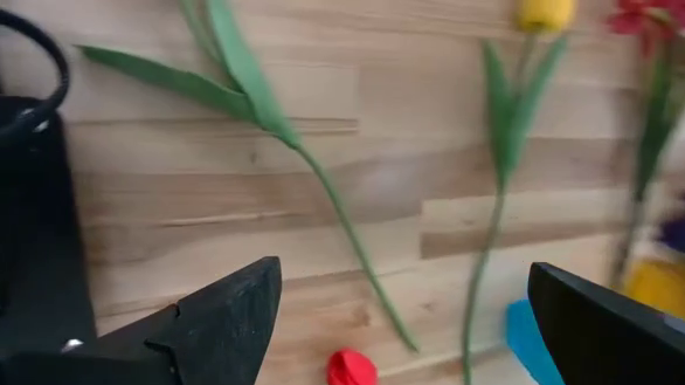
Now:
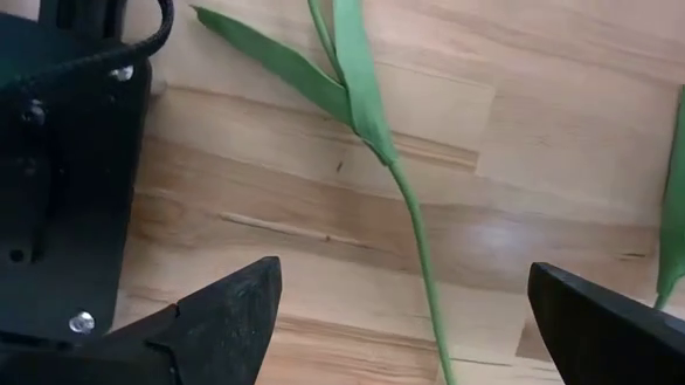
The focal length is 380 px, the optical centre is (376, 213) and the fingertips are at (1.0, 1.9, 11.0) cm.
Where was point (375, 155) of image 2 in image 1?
[283, 142]
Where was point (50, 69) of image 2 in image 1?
out of view
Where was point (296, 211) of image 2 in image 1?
[226, 202]
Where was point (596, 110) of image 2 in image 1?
[433, 68]
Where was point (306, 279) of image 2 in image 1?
[252, 253]
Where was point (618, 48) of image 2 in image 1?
[437, 19]
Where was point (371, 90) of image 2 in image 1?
[266, 91]
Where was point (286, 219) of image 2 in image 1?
[220, 211]
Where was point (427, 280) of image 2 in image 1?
[347, 226]
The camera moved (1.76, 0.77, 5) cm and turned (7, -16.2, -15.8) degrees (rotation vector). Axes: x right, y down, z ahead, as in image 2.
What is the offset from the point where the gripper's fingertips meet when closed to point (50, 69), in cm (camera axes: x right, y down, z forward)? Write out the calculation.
In image 1: out of view, so can't triangulate
Depth by eye ≈ 14.1 cm
Right of the camera ≈ -12.3 cm
Down from the camera ≈ -5.4 cm
Offset = (right, down, depth) - fingertips = (-12.3, -5.4, 14.1) - (1.0, 1.9, 11.0) = (-13.3, -7.3, 3.1) cm
Between the fingers? no
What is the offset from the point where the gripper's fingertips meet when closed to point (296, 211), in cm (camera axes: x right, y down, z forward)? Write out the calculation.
In image 1: (226, 202)
Lens distortion: small
With the camera's turn undone = (226, 202) rotated by (-7, 16.2, 15.8) degrees = (341, 224)
Shift in x = 341 - 296 = 45 px
Pixels from centre = 341 - 376 = -35 px
Depth = (focal length · move right - pixels from centre · move ahead) / shift = (380 · 1.76 - (-35) · 5) / 45 = (668.8 - (-175)) / 45 = 843.8 / 45 = 18.8 cm
Right of the camera = (x - centre x) · depth / focal length = (296 - 376) · 18.8 / 380 = -4.0 cm
Down from the camera = (y - centre y) · depth / focal length = (211 - 213) · 18.8 / 380 = -0.1 cm
Offset = (right, down, depth) - fingertips = (-4.0, -0.1, 18.8) - (1.0, 1.9, 11.0) = (-5.0, -2.0, 7.8) cm
Between the fingers? no
